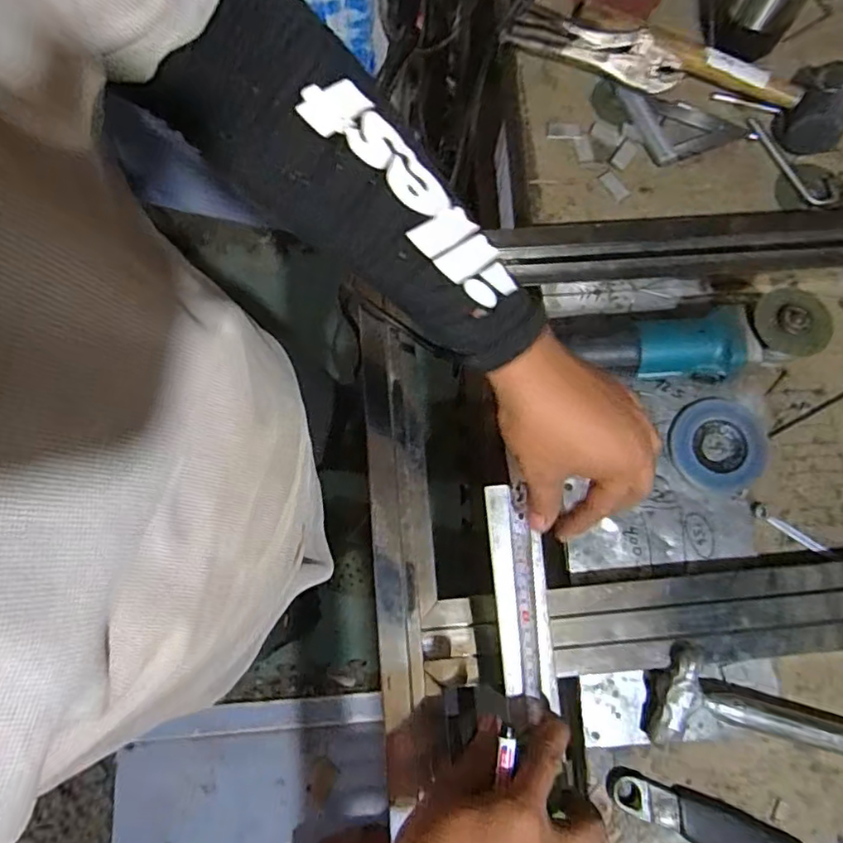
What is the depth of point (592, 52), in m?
0.70
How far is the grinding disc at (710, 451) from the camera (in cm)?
61.3
